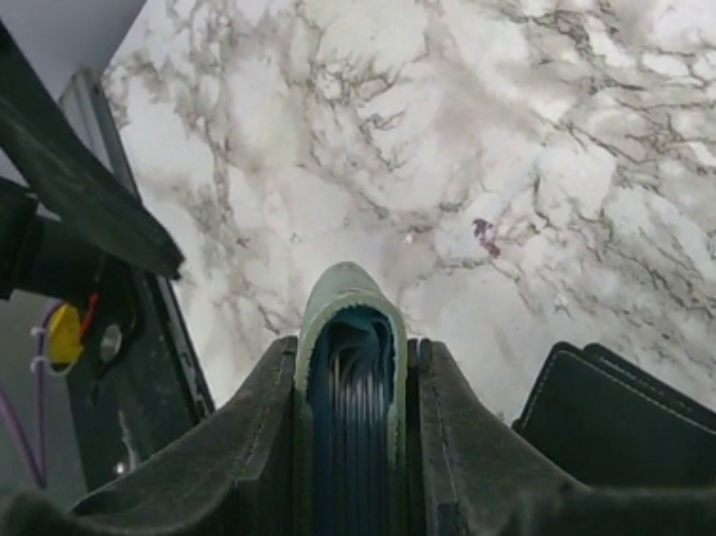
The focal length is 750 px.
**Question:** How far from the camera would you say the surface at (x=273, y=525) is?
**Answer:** It's about 6.2 centimeters away.

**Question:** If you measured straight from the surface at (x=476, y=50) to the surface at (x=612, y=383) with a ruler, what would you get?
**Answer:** About 20.4 centimeters.

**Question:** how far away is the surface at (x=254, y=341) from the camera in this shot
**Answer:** 46.6 centimeters, roughly.

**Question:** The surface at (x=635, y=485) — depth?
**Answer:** I'd say 24.9 centimeters.

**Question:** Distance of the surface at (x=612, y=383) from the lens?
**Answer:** The surface at (x=612, y=383) sits about 26.3 centimeters away.

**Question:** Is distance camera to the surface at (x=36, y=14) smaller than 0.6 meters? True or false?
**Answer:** False

